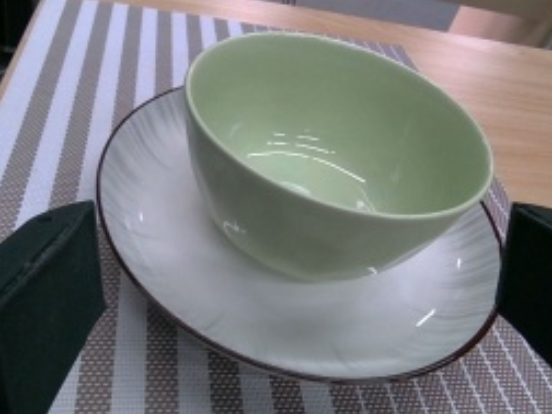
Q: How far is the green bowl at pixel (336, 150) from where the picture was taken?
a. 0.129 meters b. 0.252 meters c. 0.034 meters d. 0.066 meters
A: b.
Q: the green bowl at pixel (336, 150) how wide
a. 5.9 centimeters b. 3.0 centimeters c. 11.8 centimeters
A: c.
